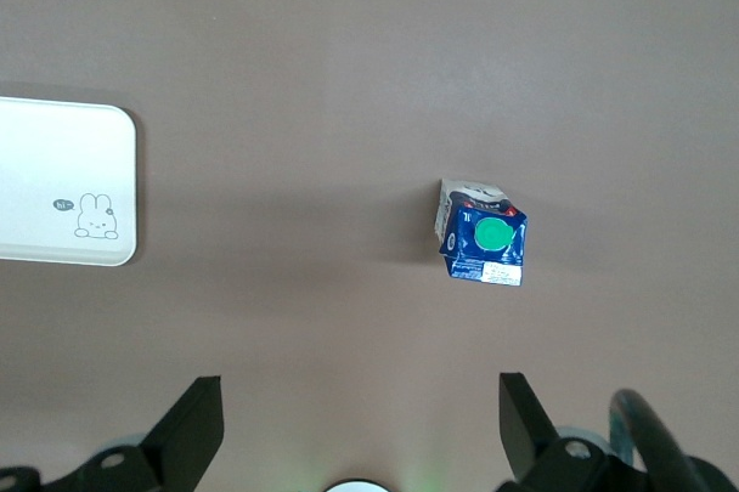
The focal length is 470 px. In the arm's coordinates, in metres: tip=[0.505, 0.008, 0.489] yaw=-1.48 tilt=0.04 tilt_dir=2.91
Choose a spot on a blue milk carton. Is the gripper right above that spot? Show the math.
Blue milk carton: at (479, 226)
Spot straight below the gripper: (384, 200)
Gap right in the image ~ 0.094 m
Gap up in the image ~ -0.002 m
Image right, in the arm's axes = (cos(yaw), sin(yaw)) = (cos(-1.48), sin(-1.48)) = (0.091, -0.996)
Image up, in the arm's axes = (-sin(yaw), cos(yaw)) = (0.996, 0.091)
Move = gap right * image right + gap up * image up = 0.094 * (0.091, -0.996) + (-0.002) * (0.996, 0.091) = (0.007, -0.094) m
Goal = tip + move = (0.505, 0.008) + (0.007, -0.094) = (0.512, -0.086) m
Distance to move = sqrt(0.007**2 + (-0.094)**2) = 0.094 m
Lined up (within 0.02 m)? 0.094 >= 0.02, so no
